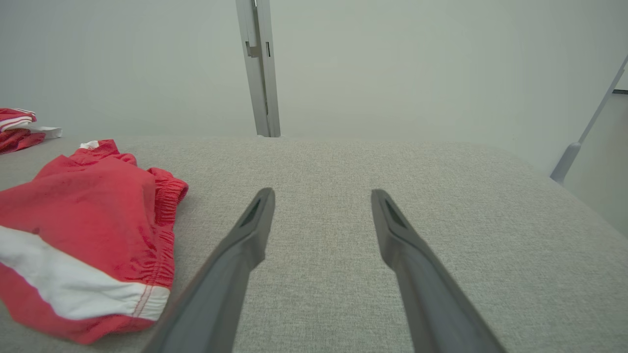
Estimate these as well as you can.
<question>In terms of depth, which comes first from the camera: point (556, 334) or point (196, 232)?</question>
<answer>Comparing how far point (556, 334) and point (196, 232) are from the camera, the nearer is point (556, 334).</answer>
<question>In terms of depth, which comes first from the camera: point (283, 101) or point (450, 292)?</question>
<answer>Comparing how far point (283, 101) and point (450, 292) are from the camera, the nearer is point (450, 292).</answer>
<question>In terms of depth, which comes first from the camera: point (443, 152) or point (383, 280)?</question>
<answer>Comparing how far point (443, 152) and point (383, 280) are from the camera, the nearer is point (383, 280).</answer>
